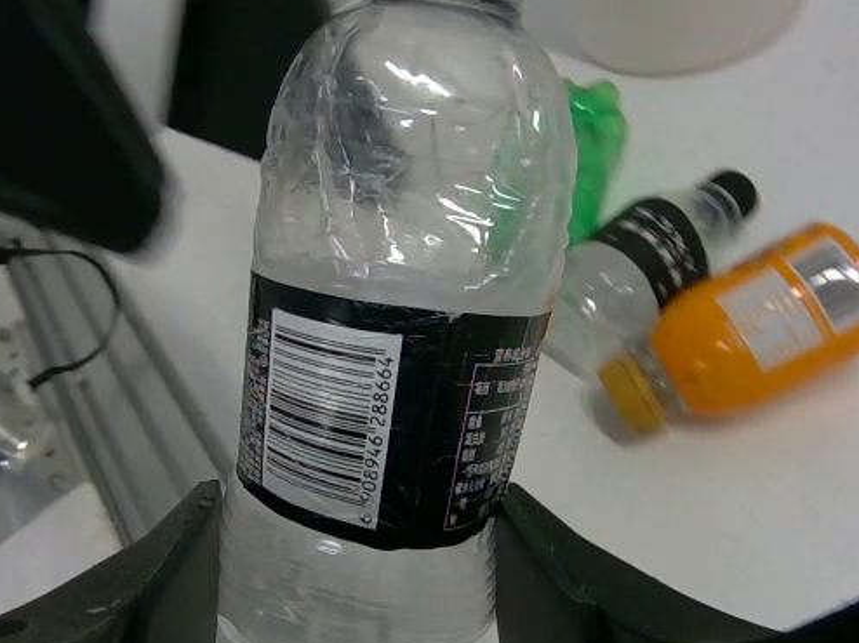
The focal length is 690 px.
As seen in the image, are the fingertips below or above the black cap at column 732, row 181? The fingertips appear below the black cap at column 732, row 181 in the image.
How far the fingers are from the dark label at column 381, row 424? I estimate 40 mm.
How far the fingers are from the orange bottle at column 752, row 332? I estimate 221 mm.
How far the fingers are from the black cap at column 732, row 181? I estimate 326 mm.
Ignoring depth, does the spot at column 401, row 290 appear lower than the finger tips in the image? No.
